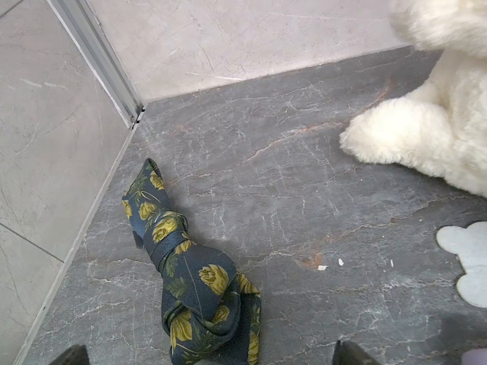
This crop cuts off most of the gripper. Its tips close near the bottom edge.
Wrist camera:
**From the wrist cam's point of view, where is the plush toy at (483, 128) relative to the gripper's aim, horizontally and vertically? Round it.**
Right by 6 inches, then up by 2 inches

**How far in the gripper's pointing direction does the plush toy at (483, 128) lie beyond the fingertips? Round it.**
4 inches

